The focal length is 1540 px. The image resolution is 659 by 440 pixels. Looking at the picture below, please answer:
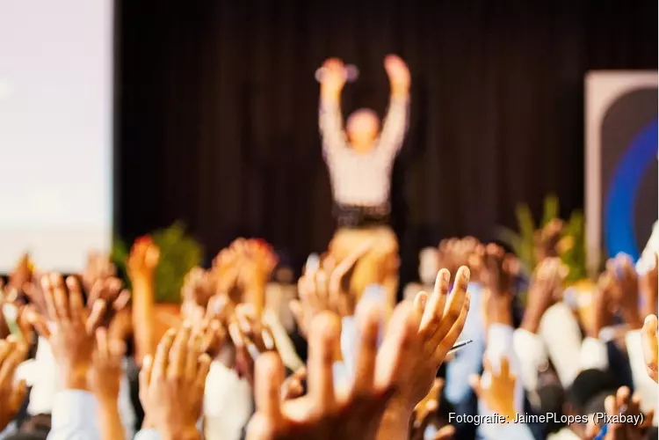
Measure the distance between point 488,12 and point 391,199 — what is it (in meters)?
1.63

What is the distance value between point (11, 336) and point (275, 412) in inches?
54.8

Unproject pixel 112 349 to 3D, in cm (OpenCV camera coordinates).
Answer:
(-38, 23, 272)

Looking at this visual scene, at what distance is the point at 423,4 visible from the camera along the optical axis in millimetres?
12000

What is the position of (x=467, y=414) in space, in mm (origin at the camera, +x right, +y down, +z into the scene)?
(298, 419, 3322)

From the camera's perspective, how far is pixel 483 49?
12039 mm

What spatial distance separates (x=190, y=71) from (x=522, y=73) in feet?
8.51

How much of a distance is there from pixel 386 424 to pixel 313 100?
10.3 meters

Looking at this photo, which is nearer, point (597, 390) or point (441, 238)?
point (597, 390)

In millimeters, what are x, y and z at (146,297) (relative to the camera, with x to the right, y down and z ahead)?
(-570, 242, 4801)

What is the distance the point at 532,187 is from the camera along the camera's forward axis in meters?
12.2

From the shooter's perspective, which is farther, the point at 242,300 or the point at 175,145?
the point at 175,145

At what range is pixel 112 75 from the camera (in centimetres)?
1022

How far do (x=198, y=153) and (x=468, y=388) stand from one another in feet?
28.4

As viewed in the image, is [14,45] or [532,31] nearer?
[14,45]

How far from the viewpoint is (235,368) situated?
3266 mm

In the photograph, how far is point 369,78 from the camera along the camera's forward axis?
472 inches

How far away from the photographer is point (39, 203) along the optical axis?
9.29 m

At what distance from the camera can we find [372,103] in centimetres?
1203

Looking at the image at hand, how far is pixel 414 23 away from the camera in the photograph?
11984mm

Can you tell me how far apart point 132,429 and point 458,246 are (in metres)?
2.53

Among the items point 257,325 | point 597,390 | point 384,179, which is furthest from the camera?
point 384,179

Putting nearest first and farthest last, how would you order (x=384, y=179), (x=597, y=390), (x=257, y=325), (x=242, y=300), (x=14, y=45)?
(x=257, y=325), (x=597, y=390), (x=242, y=300), (x=14, y=45), (x=384, y=179)
